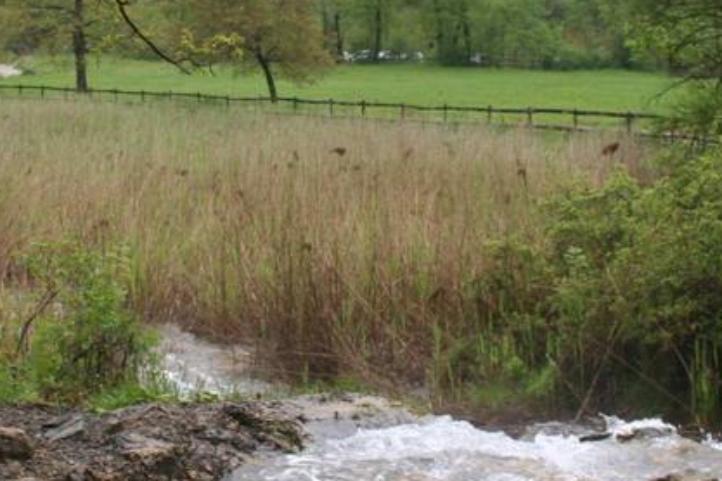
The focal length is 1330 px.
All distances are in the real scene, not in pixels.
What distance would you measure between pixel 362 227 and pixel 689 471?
5.59 meters

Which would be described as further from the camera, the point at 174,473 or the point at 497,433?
the point at 497,433

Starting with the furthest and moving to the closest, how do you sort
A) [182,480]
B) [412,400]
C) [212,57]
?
1. [412,400]
2. [212,57]
3. [182,480]

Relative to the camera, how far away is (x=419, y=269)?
12608 mm

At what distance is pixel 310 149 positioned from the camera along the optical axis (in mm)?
20245

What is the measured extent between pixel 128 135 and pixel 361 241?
1201 centimetres

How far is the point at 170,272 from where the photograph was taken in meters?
12.9

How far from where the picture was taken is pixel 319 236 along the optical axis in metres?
13.0

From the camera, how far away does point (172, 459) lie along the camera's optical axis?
6.98 m

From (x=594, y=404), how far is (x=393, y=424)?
2539 millimetres

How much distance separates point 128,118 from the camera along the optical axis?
1160 inches

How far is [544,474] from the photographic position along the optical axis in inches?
305

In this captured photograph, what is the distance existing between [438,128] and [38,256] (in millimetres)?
16921

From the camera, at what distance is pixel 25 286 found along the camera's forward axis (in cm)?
1290

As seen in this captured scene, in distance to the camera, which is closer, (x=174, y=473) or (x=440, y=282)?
(x=174, y=473)

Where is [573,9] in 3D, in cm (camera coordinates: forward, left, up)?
(7550, -1181, 1295)

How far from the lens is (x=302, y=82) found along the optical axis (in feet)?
145

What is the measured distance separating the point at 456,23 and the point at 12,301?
6040 cm

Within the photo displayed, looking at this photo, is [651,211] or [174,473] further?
[651,211]

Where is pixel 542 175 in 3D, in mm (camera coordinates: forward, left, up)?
(17725, -2349, 859)

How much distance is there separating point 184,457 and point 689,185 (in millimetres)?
6341

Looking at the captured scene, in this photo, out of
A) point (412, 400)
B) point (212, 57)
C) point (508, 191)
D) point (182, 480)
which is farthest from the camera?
point (508, 191)

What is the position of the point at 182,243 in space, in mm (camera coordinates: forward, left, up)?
(13403, 1808, -27)
